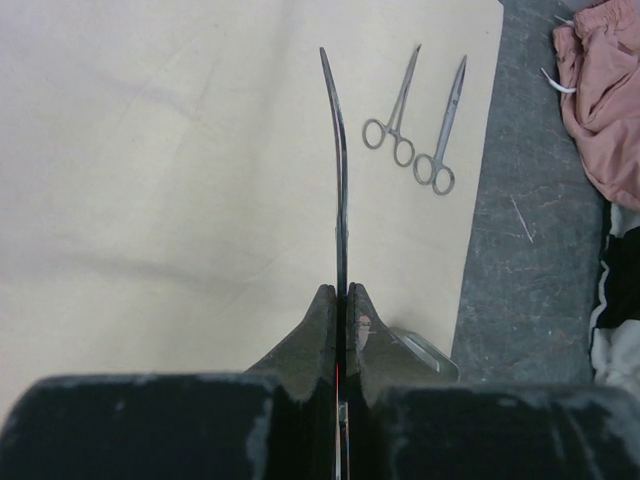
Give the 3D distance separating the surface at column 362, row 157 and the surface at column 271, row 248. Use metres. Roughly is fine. approx 0.12 metres
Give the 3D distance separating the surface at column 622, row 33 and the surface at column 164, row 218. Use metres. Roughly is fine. approx 0.62 metres
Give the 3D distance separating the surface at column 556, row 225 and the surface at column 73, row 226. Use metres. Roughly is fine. approx 0.54 metres
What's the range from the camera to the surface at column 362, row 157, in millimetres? Approximately 394 millimetres.
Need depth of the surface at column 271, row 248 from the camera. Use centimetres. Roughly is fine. Maybe 35 centimetres.
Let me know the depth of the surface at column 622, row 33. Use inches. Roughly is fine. It's roughly 21 inches from the lens.
